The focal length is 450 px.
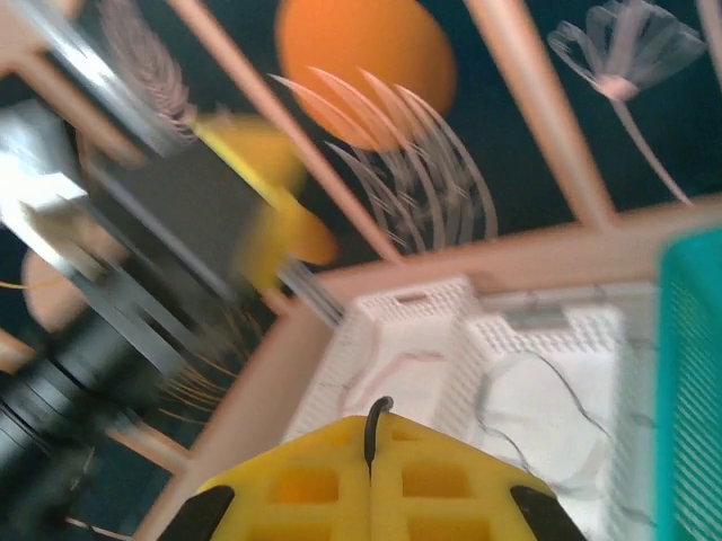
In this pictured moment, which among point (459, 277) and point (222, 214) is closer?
point (222, 214)

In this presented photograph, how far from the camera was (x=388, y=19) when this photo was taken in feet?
1.595

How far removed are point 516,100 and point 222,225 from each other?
44.8 centimetres

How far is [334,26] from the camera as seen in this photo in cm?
51.9

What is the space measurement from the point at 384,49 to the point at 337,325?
2.126 ft

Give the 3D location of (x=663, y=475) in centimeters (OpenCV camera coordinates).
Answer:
(23.0, 15.2, 33.5)

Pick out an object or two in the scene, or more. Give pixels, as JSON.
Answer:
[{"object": "black cable", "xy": [377, 411]}]

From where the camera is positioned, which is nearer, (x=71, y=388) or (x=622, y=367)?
(x=71, y=388)

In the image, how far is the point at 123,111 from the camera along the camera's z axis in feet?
2.486

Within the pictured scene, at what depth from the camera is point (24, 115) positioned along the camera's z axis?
18.8 cm

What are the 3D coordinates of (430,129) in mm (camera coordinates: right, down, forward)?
(89, -187, 569)

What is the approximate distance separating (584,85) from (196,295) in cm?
45.8

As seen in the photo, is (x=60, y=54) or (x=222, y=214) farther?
(x=60, y=54)

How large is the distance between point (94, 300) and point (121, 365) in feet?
0.105

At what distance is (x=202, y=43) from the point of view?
2.043ft

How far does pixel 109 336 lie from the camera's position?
179 mm

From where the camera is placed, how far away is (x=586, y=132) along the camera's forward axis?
1.592 feet

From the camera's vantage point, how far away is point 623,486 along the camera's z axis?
0.440 meters
